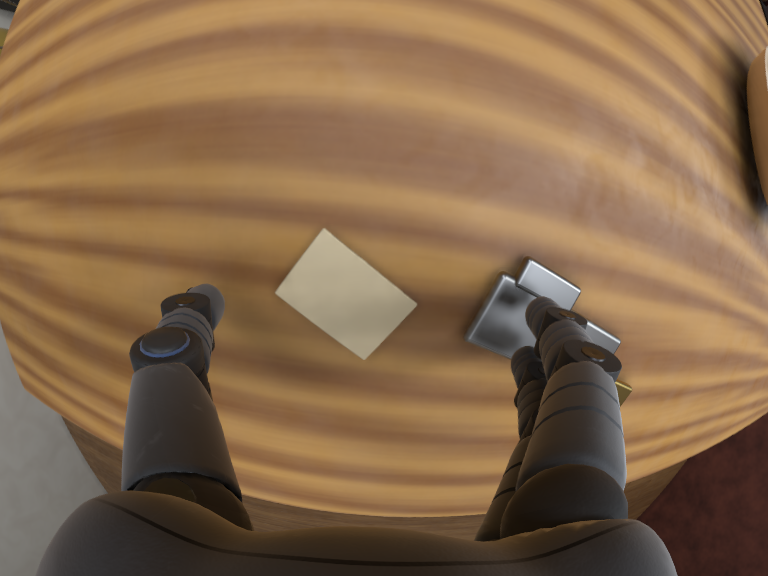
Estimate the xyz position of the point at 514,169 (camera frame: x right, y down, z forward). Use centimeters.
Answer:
(7.5, -6.8, 15.6)

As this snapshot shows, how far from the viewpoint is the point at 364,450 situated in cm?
22.0

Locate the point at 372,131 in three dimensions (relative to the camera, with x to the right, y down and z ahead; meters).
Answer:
(-0.006, -0.084, 0.150)

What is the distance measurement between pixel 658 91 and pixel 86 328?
1.724 ft

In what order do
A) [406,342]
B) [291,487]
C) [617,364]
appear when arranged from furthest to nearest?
[291,487] → [406,342] → [617,364]

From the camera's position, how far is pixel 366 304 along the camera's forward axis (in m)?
0.178

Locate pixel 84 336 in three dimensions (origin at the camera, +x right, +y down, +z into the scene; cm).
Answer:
(-28.7, 4.6, 19.1)

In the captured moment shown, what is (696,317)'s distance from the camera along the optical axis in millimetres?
190

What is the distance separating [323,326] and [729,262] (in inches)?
15.92

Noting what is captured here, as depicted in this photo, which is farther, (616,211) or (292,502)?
(292,502)

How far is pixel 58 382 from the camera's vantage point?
21.3cm

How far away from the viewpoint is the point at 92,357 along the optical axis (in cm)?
19.8

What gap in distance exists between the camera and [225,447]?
0.203 ft

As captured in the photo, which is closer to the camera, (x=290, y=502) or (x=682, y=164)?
(x=682, y=164)

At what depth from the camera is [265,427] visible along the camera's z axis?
0.700 feet

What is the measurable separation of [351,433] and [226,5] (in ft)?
1.040

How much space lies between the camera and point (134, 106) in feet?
0.444

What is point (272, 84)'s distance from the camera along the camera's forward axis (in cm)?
14.0

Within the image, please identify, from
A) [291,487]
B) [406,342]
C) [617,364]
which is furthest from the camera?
[291,487]

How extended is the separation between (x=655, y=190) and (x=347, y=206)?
8.80 inches

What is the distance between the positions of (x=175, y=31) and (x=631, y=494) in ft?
12.857

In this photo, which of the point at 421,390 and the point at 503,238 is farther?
the point at 421,390

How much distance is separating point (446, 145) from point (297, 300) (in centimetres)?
12.3
